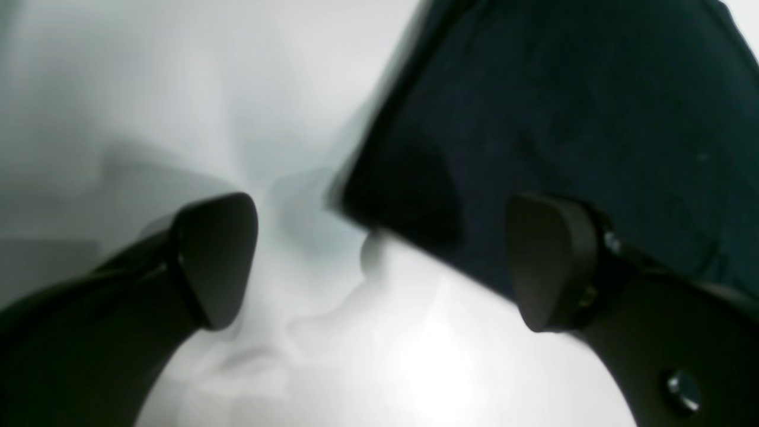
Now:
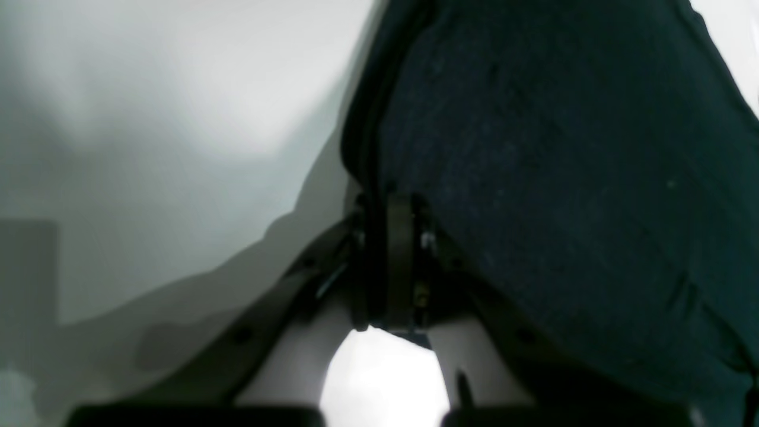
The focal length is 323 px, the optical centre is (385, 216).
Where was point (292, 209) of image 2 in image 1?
[340, 167]
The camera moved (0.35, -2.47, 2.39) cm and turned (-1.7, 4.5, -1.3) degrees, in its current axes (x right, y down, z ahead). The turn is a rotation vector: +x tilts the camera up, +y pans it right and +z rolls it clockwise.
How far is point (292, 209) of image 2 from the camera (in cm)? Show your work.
In image 1: (340, 167)
Lens distortion: small
Corrected for the turn = (340, 167) rotated by (1.7, -4.5, 1.3) degrees = (315, 155)
Parallax in y = 155 - 209 = -54 px
Pixels from centre = 155 - 216 = -61 px
Depth = (focal length × move down - pixels from centre × move ahead) / parallax = (323 × (-2.47) - (-61) × 2.39) / (-54) = (-797.81 - (-145.79)) / (-54) = -652.02 / (-54) = 12.1 cm
